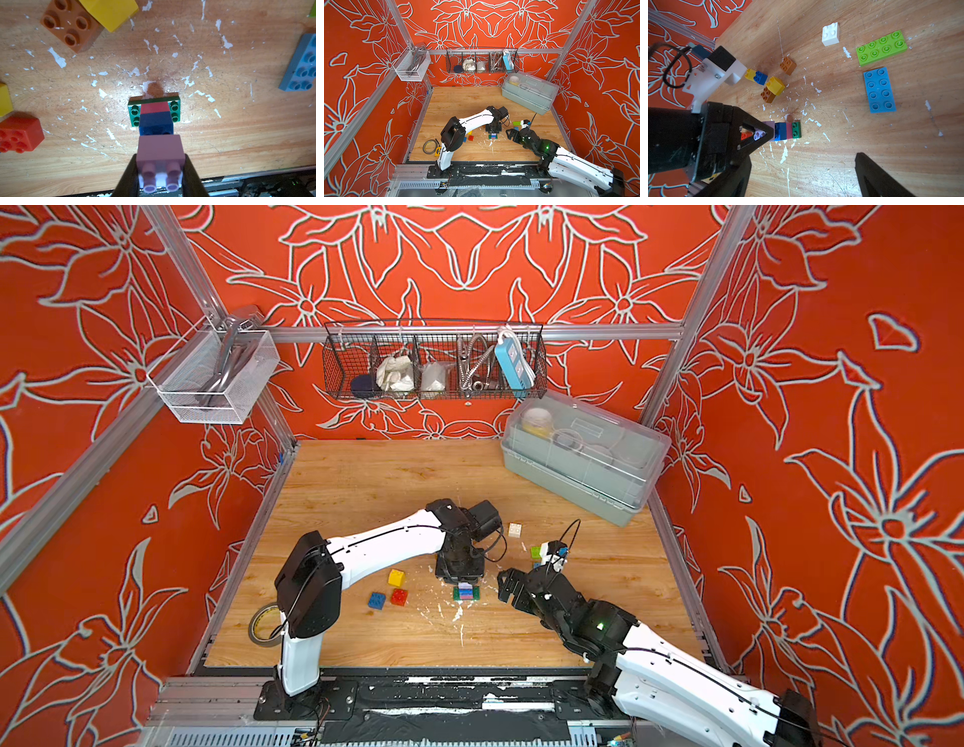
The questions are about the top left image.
(1) What's the distance from my viewpoint to the flat base brick near <174, 109>? Reply in plain English.
Solution: It's roughly 143 mm from the lens.
(2) For this image, determine the depth of the spot at <64, 51>. Reply in plain English.
Solution: Estimated at 115 mm.
(3) Tell me the distance between the camera and the spot at <235, 164>. Reply in plain English.
Solution: Estimated at 225 mm.
